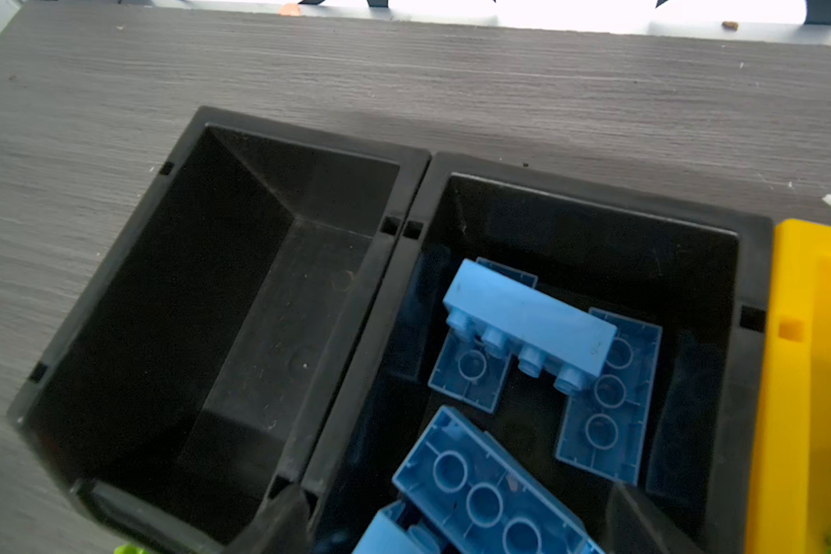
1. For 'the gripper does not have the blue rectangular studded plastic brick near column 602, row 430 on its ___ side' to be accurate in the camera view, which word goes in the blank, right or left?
Left.
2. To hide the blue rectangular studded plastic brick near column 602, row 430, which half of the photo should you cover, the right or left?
Right.
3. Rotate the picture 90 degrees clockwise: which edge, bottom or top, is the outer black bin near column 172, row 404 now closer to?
Top.
